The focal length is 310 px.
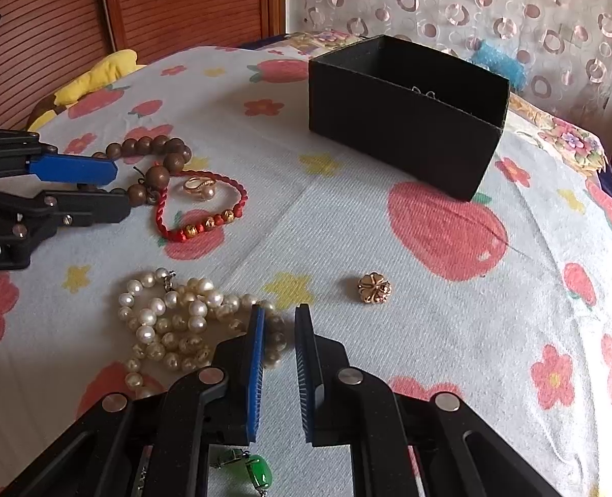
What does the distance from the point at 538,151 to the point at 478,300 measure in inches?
8.30

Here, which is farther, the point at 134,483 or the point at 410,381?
the point at 410,381

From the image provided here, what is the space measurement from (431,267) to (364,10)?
2.153 metres

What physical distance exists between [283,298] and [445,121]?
0.129m

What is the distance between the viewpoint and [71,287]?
132 millimetres

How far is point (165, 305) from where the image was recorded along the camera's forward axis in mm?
123

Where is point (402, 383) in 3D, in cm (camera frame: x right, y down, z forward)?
(4.0, 5.5, 11.5)

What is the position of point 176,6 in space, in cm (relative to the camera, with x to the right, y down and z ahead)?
(-39.5, -77.4, 71.2)

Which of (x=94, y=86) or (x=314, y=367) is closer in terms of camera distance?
(x=314, y=367)

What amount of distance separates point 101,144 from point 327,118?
18.9 centimetres

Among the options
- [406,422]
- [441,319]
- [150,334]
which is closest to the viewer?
[406,422]

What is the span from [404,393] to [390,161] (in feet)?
0.470

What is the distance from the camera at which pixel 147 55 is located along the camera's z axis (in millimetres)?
731

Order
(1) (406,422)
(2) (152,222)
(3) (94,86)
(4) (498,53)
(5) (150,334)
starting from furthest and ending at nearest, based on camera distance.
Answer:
(4) (498,53)
(3) (94,86)
(2) (152,222)
(5) (150,334)
(1) (406,422)

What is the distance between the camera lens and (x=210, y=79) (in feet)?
0.954

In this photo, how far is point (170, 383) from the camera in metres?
0.109

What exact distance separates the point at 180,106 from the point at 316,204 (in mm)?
176

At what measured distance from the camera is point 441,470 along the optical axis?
0.170ft

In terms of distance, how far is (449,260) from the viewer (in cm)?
15.3

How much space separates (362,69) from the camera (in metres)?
0.233

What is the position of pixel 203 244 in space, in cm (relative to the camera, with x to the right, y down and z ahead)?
(-5.2, -0.2, 15.4)

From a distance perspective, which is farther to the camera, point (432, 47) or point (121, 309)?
point (432, 47)

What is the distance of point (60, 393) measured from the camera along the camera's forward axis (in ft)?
0.321
